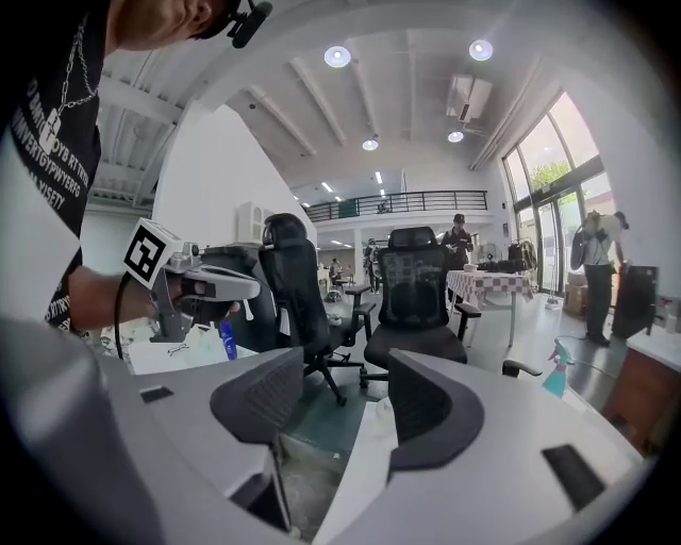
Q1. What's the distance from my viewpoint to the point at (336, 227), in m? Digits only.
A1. 6.66

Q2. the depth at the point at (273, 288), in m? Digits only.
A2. 0.94

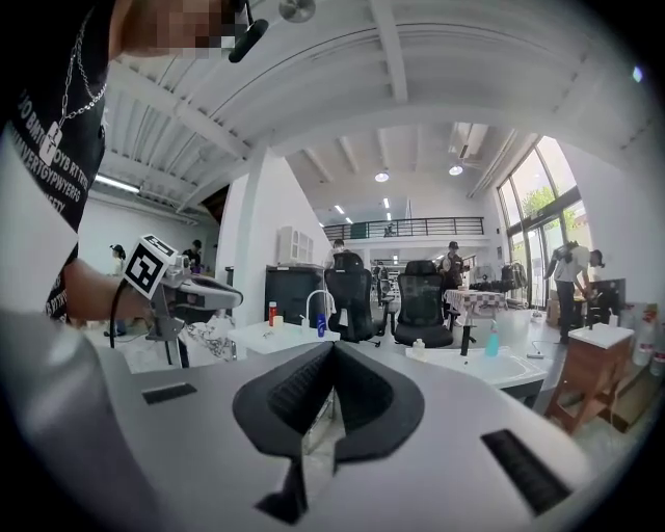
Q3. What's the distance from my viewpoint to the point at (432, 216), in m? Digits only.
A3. 6.21

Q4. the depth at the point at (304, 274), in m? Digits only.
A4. 1.53

